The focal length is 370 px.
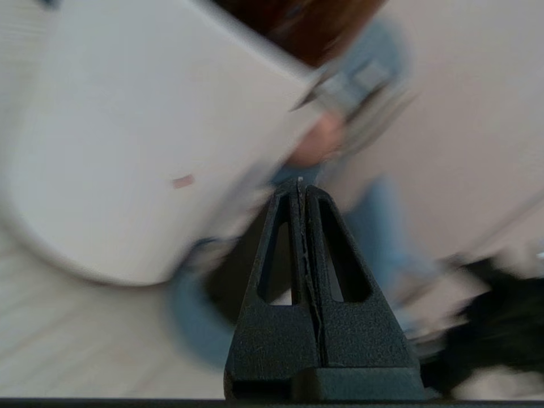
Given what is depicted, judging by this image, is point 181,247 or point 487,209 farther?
point 487,209

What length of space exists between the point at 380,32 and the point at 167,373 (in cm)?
110.6

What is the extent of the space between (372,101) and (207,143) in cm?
12.3

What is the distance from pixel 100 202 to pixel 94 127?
5.9 centimetres

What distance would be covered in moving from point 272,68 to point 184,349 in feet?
0.84

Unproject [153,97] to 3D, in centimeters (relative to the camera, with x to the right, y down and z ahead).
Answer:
(-8.0, -7.2, 25.0)

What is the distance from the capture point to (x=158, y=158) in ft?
0.89

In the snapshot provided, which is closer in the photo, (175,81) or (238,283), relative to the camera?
(175,81)

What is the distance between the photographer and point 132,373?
0.960 feet

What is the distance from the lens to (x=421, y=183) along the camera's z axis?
127.0cm

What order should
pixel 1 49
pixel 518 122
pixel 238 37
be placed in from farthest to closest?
pixel 518 122, pixel 1 49, pixel 238 37

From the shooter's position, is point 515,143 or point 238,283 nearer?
point 238,283

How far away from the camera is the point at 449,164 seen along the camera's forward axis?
1.22 meters

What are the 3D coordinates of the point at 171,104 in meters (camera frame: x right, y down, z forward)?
(-0.068, -0.068, 0.250)

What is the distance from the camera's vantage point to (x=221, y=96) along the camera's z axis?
0.25 metres

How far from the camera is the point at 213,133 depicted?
0.857ft

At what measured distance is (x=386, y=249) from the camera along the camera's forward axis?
0.82 m

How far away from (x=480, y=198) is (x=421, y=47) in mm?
534

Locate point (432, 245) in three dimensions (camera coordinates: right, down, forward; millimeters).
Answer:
(585, 150, 1354)

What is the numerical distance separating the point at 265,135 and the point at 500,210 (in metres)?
1.25

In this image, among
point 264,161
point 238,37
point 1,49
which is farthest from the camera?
point 1,49

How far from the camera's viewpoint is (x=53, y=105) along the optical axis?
10.74 inches

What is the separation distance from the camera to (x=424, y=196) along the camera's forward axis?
4.224 ft
